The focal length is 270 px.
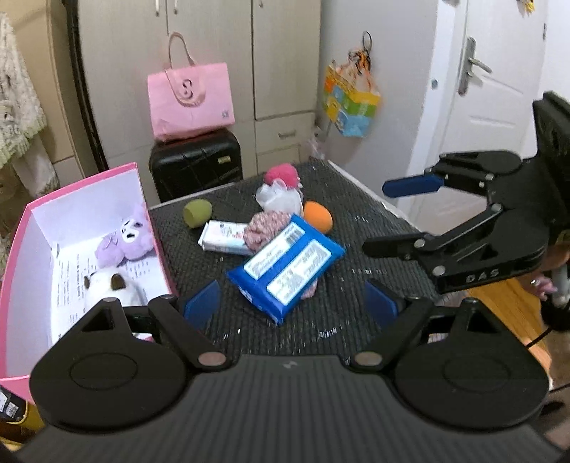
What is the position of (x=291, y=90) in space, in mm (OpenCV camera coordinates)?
(19, -622, 1170)

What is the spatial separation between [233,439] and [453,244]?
0.154 metres

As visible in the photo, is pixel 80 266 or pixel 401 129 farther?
pixel 401 129

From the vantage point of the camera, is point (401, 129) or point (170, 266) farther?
point (401, 129)

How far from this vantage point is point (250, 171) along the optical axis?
133.5cm

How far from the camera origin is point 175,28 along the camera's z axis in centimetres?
74.4

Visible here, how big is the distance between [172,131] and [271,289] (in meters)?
0.803

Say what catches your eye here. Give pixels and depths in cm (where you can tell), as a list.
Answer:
- black suitcase (196,167): 92.5 cm
- pink box (21,228)
- door (495,89): 74.5 cm
- pink bag (191,102): 86.5 cm
- pink patterned cloth (264,228): 34.4 cm
- white tissue pack (223,242): 35.3 cm

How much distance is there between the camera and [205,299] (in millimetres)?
123

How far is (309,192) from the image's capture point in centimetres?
47.8

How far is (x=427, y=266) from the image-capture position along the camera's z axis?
143 mm

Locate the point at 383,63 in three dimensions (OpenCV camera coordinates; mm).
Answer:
(346, -570, 803)

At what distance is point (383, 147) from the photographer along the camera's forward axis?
954 millimetres

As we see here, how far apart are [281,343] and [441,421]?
0.818 ft

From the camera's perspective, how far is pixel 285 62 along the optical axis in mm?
1063

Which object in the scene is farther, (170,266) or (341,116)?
(341,116)

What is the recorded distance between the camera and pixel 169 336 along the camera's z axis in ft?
0.227
